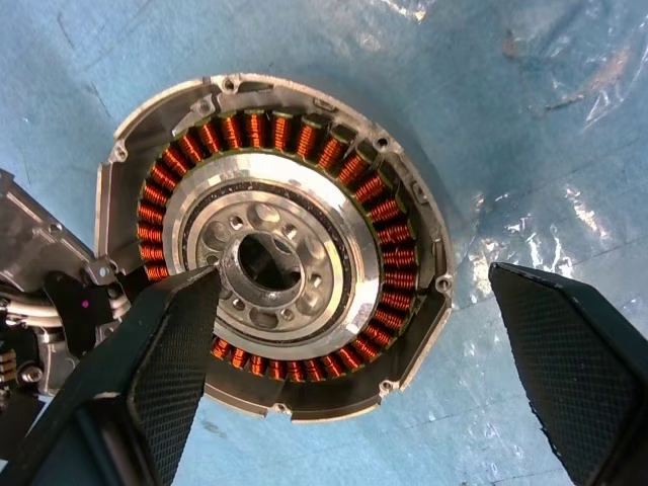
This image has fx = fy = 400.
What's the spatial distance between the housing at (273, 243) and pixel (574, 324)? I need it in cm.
7.3 cm
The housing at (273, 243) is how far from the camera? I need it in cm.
11.1 cm
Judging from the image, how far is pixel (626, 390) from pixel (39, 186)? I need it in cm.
18.3 cm
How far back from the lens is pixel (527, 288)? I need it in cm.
8.8 cm
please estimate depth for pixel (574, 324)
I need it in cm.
6.9 cm
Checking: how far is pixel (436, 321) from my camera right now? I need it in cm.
10.2 cm
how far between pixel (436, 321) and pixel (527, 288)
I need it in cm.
2.4 cm
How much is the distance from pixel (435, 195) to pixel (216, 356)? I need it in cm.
8.6 cm
